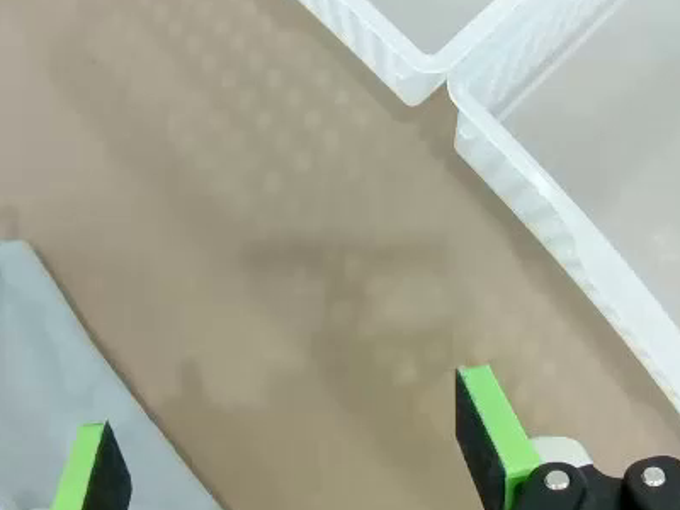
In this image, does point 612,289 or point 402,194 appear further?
point 402,194

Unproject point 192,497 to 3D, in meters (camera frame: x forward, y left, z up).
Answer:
(0.233, 0.058, -0.099)

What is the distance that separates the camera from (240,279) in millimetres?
247

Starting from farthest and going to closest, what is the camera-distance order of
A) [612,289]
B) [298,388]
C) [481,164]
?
[298,388]
[481,164]
[612,289]

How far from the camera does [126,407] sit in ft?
0.773

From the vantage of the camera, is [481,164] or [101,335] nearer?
[481,164]

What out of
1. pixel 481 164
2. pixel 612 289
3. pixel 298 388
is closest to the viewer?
pixel 612 289

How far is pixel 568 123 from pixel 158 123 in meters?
0.175

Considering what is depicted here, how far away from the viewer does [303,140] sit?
0.824 feet

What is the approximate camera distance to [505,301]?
0.245 metres

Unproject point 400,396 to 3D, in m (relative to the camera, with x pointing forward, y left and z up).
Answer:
(0.242, -0.025, -0.057)

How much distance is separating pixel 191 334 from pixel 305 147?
9.0 cm

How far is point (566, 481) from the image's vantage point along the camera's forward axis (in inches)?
3.65

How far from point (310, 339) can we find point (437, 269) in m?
0.058

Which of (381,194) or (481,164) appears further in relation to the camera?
(381,194)

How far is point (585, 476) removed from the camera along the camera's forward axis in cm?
9.8

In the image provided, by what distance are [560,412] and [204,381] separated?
147 mm

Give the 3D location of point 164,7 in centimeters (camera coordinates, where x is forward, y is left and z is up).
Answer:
(25.7, 7.8, 11.3)

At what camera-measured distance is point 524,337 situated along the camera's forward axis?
24.3 centimetres

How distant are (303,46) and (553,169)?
117 millimetres

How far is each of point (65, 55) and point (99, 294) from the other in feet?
0.373

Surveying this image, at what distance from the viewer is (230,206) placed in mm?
250

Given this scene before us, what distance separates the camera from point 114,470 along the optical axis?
12.1cm
